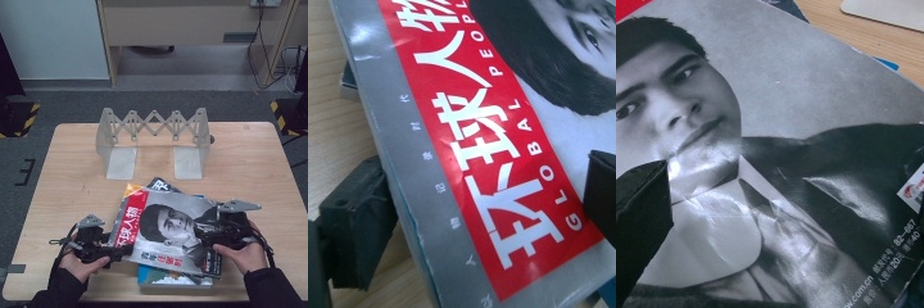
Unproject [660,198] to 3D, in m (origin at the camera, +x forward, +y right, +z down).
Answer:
(0.081, -0.031, 0.013)

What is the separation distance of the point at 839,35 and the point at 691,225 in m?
0.194

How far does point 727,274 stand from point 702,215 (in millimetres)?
20

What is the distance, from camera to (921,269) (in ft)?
0.276

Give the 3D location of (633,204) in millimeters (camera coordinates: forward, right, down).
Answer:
(68, -32, 12)

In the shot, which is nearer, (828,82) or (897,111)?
(897,111)

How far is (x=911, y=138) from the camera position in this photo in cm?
9.9

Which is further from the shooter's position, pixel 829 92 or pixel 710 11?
pixel 710 11

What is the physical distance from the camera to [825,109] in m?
0.126

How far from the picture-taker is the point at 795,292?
8.1 cm

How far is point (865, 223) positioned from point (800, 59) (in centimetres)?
8.6

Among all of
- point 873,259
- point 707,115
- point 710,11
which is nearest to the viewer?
point 873,259

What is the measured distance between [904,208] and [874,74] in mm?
68

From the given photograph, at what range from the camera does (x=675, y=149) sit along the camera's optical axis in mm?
122

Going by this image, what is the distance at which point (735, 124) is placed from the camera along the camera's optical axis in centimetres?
12.7

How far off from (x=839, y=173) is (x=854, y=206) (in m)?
0.012

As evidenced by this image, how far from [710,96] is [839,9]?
6.55 inches

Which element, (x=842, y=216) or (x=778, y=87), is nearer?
(x=842, y=216)

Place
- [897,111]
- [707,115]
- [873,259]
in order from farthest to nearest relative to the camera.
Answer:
[707,115], [897,111], [873,259]

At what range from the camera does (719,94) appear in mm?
135

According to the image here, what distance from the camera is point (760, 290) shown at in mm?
83

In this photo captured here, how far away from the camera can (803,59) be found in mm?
140

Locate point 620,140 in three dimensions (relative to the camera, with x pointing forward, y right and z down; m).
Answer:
(0.130, -0.068, -0.006)
